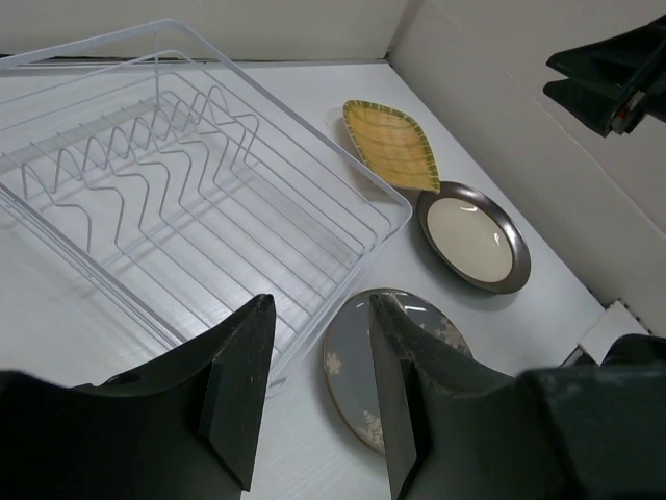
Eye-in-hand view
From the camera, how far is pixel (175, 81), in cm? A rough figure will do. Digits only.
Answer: 63
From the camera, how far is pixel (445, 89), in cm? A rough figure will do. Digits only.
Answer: 90
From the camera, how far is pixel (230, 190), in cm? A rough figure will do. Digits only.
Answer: 55
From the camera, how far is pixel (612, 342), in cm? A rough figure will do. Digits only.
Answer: 69
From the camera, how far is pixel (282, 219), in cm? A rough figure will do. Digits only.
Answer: 56
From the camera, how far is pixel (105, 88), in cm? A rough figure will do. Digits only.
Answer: 56
